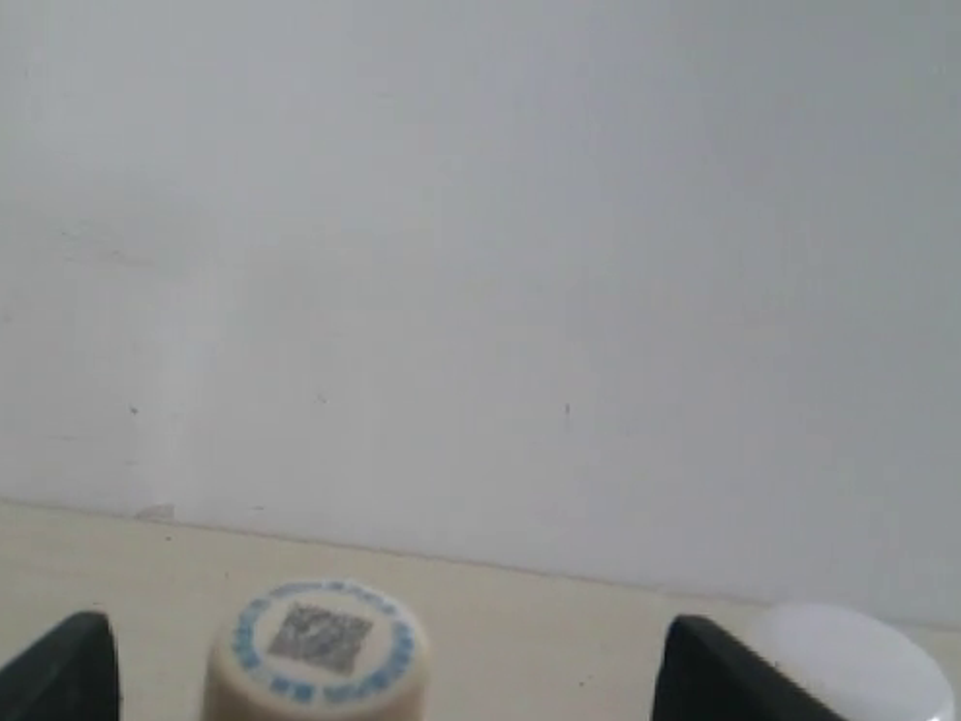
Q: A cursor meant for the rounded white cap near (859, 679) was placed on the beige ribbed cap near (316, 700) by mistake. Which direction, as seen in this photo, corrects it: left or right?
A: Right.
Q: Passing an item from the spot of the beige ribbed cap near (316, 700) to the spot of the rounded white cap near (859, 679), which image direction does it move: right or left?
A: Right.
